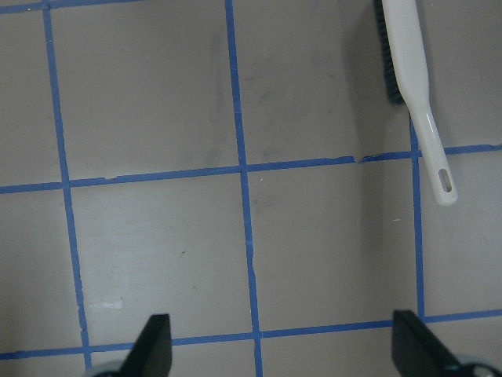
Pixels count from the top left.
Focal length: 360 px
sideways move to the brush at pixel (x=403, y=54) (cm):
17.2 to the right
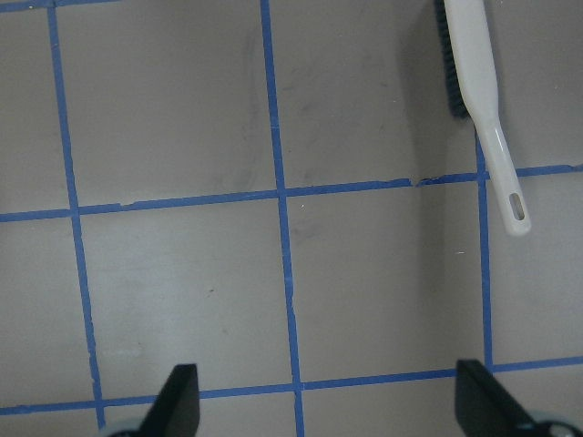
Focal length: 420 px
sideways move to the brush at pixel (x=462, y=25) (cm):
16.5 to the right
